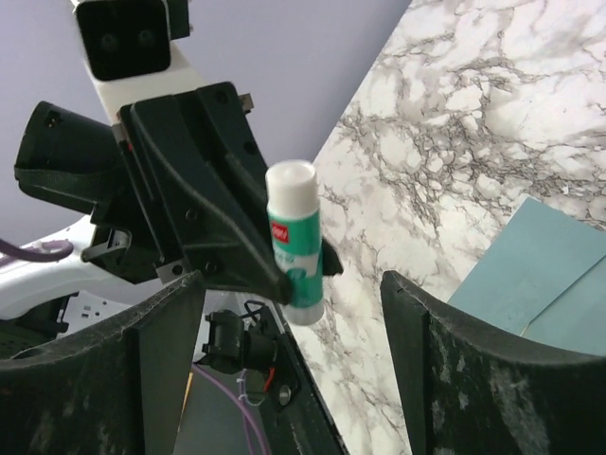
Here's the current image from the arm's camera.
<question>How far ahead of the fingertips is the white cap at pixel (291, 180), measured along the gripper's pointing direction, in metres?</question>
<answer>0.012</answer>
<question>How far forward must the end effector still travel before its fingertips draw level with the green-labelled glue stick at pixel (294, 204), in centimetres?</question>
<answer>0.8</answer>
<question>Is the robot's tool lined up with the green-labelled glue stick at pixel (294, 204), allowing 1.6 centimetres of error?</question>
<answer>no</answer>
